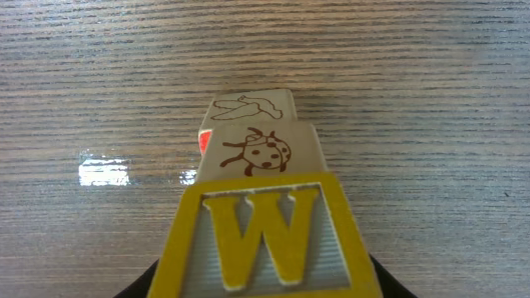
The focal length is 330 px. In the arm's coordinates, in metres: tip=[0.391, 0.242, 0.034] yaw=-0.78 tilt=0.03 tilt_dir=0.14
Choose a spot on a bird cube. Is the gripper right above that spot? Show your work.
Bird cube: at (261, 106)
Where the gripper would land: (267, 160)
Error right in the image ≈ -0.001 m
Error up in the image ≈ 0.030 m
Image right, in the arm's axes = (cos(yaw), sin(yaw)) = (cos(-0.78), sin(-0.78)) = (0.711, -0.703)
Image up, in the arm's axes = (-sin(yaw), cos(yaw)) = (0.703, 0.711)
Move = error right × image right + error up × image up = -0.001 × (0.711, -0.703) + 0.030 × (0.703, 0.711) = (0.020, 0.022) m
New position = tip + move = (0.391, 0.242) + (0.020, 0.022) = (0.411, 0.264) m
Length of the move = √(0.020² + 0.022²) = 0.030 m
Lined up (within 0.02 m)? 0.030 ≥ 0.02, so no
